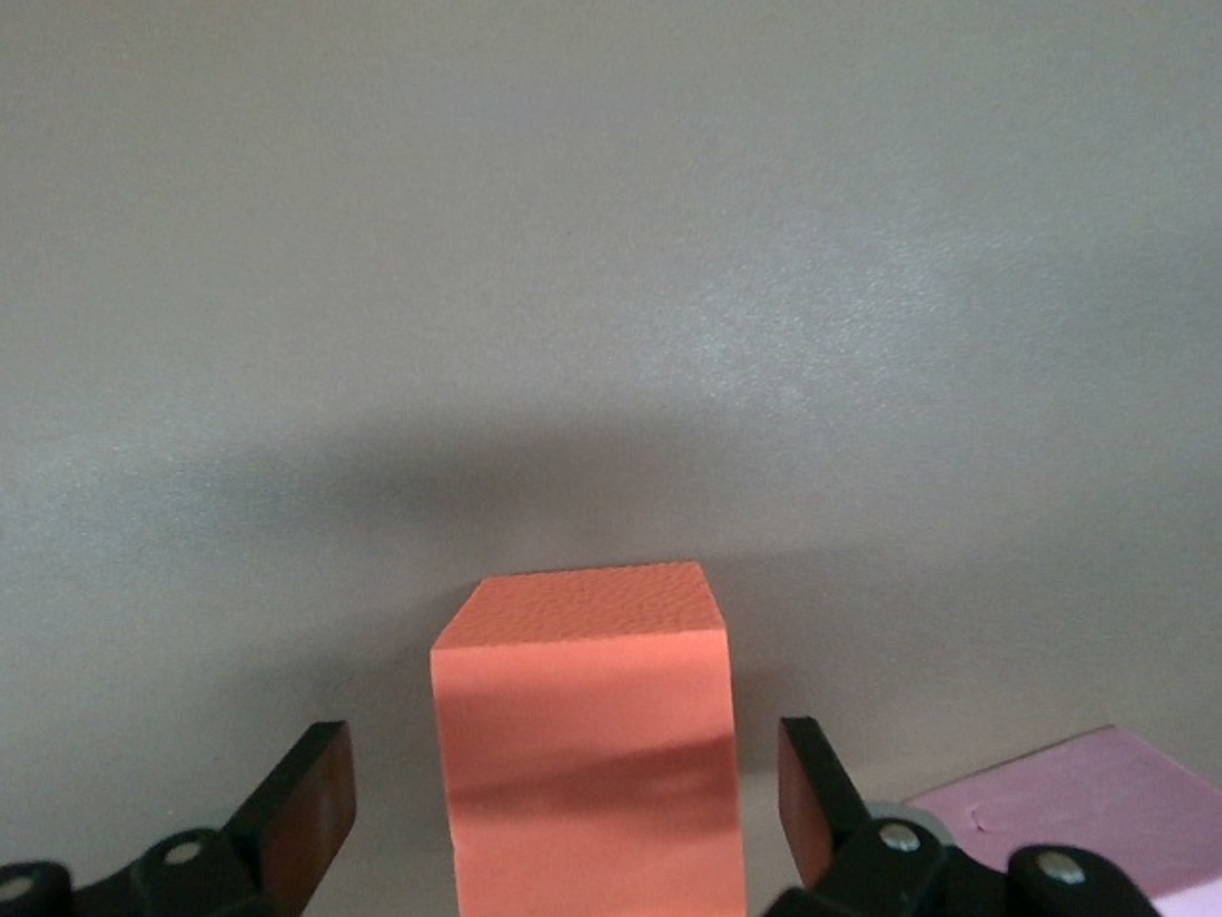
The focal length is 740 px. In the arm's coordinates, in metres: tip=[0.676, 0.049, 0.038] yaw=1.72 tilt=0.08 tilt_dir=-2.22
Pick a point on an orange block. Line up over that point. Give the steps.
Orange block: at (583, 736)
Spot straight below the gripper: (567, 730)
Gap right in the picture ≈ 0.005 m
Gap up in the picture ≈ 0.006 m
Picture right, in the arm's axes = (cos(yaw), sin(yaw)) = (cos(1.72), sin(1.72)) = (-0.149, 0.989)
Picture up, in the arm's axes = (-sin(yaw), cos(yaw)) = (-0.989, -0.149)
Move = gap right × picture right + gap up × picture up = 0.005 × (-0.149, 0.989) + 0.006 × (-0.989, -0.149) = (-0.007, 0.004) m
Target = tip + move = (0.676, 0.049) + (-0.007, 0.004) = (0.669, 0.053) m
Distance to move = √((-0.007)² + 0.004²) = 0.008 m
Lined up before moving (within 0.02 m)? 0.008 < 0.02, so yes
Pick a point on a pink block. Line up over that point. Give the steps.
Pink block: at (1070, 812)
Spot straight below the gripper: (567, 730)
Gap right in the picture ≈ 0.120 m
Gap up in the picture ≈ -0.027 m
Picture right, in the arm's axes = (cos(yaw), sin(yaw)) = (cos(1.72), sin(1.72)) = (-0.149, 0.989)
Picture up, in the arm's axes = (-sin(yaw), cos(yaw)) = (-0.989, -0.149)
Move = gap right × picture right + gap up × picture up = 0.120 × (-0.149, 0.989) + (-0.027) × (-0.989, -0.149) = (0.009, 0.123) m
Target = tip + move = (0.676, 0.049) + (0.009, 0.123) = (0.685, 0.172) m
Distance to move = √(0.009² + 0.123²) = 0.123 m
Lined up before moving (within 0.02 m)? 0.123 ≥ 0.02, so no
